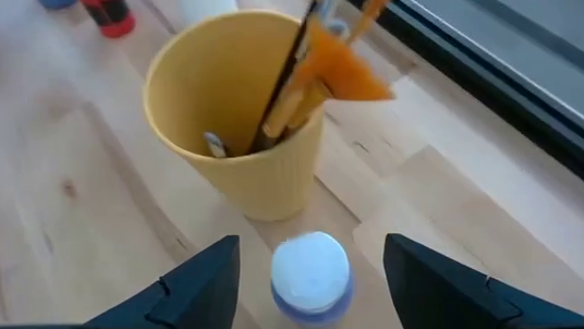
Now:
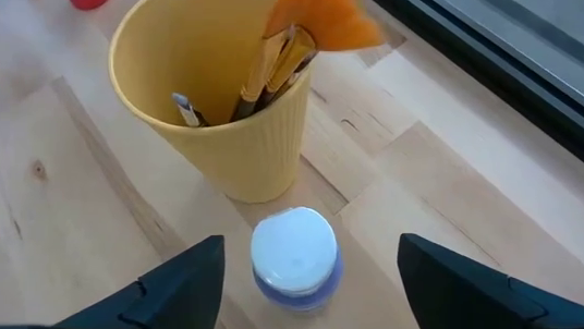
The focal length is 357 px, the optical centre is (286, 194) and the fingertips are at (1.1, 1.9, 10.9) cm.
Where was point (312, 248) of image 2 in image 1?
[326, 270]
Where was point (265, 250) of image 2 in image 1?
[284, 271]
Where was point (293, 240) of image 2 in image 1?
[310, 262]
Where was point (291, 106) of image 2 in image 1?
[307, 139]
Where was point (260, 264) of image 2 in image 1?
[279, 283]
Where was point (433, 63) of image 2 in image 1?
[442, 89]
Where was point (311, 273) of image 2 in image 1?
[325, 293]
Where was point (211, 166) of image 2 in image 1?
[233, 190]
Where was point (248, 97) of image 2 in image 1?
[270, 133]
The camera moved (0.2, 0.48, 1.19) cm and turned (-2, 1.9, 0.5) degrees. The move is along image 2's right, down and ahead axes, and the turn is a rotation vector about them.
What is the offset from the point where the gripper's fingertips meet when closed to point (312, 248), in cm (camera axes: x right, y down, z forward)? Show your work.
In image 1: (326, 270)
Lens distortion: small
With the camera's turn undone = (326, 270) rotated by (2, -1.9, -0.5) degrees = (314, 257)
Disparity in y = 257 - 248 = 9 px, too small to triangulate
Depth by eye ≈ 10.9 cm
Right of the camera = (x - centre x) · depth / focal length = (312 - 286) · 10.9 / 357 = 0.8 cm
Down from the camera = (y - centre y) · depth / focal length = (248 - 194) · 10.9 / 357 = 1.6 cm
From the fingertips = (right, down, depth) - fingertips = (0.8, 1.6, 10.9) - (1.1, 1.9, 10.9) = (-0.3, -0.3, 0.0) cm
If I closed now, would that point be between the fingertips? yes
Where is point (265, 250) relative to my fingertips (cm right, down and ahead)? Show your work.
In image 1: (284, 271)
Lens distortion: small
With the camera's turn undone = (284, 271) rotated by (2, -1.9, -0.5) degrees = (273, 258)
Disparity in x = 273 - 265 = 8 px, too small to triangulate
Depth by eye ≈ 11.0 cm
Right of the camera = (x - centre x) · depth / focal length = (265 - 286) · 11.0 / 357 = -0.6 cm
Down from the camera = (y - centre y) · depth / focal length = (250 - 194) · 11.0 / 357 = 1.7 cm
From the fingertips = (right, down, depth) - fingertips = (-0.6, 1.7, 11.0) - (1.1, 1.9, 10.9) = (-1.7, -0.2, 0.1) cm
If I closed now, would that point be between the fingertips? yes
